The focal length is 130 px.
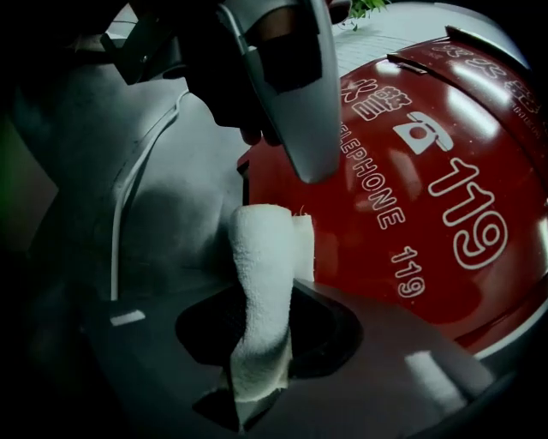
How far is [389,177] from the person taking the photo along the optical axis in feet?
0.24

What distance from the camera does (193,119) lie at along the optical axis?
8.57 inches

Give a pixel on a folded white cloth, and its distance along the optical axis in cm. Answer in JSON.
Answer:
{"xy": [262, 282], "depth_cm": 7.5}

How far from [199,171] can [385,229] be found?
24.9 cm

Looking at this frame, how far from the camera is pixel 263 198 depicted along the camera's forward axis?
166 mm

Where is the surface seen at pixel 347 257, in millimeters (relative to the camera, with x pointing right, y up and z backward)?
(53, -30, -82)

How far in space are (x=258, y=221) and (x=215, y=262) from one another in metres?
0.12

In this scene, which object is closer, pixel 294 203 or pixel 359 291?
pixel 359 291

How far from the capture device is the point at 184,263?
139 mm

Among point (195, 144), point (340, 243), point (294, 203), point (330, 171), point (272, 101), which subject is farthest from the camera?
point (195, 144)

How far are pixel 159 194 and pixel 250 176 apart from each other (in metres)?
0.14

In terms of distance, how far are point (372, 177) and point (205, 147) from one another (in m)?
0.27

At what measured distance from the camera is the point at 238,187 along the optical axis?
0.813ft

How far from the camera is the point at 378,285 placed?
62 millimetres

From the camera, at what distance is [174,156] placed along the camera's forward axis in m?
0.17

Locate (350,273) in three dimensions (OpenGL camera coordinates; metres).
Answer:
(0.054, -0.039, -0.077)

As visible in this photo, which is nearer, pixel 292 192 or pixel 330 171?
pixel 330 171

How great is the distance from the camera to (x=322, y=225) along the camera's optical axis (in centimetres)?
11.3
